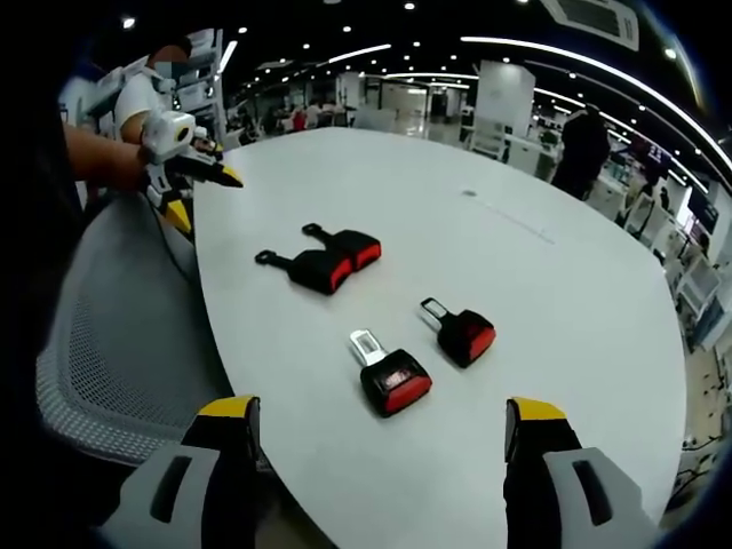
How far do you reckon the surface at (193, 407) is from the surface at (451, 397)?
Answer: about 265 millimetres
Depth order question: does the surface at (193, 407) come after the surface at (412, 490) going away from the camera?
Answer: yes
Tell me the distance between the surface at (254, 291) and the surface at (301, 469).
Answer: about 233 millimetres
